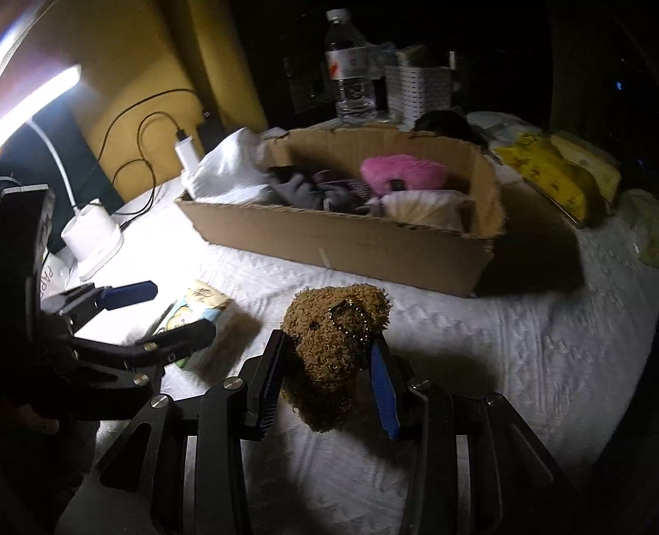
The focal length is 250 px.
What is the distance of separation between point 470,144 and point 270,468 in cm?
29.1

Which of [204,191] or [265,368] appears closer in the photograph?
[265,368]

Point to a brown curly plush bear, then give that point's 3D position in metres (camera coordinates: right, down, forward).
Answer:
(336,346), at (0.004, 0.033, 0.104)

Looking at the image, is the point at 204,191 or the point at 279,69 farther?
the point at 279,69

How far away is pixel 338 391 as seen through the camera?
0.097 meters

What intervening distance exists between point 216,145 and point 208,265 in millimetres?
214

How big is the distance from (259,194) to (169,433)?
16.8 cm

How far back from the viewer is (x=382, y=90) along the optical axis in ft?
1.427

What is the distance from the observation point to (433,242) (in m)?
0.133

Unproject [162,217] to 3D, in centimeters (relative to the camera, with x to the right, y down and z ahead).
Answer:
(-24.5, -7.7, 31.7)

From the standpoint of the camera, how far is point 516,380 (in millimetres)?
120

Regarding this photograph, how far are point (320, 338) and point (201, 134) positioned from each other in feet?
1.161

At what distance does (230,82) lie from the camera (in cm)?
29.4

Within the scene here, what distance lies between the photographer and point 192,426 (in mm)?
61

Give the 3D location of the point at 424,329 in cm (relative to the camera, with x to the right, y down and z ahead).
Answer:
(6.6, 4.1, 16.1)

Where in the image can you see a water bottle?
[350,66]

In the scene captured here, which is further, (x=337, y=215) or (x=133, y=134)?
(x=133, y=134)

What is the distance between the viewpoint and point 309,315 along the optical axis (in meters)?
0.117

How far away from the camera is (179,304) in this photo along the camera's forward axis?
0.168 metres
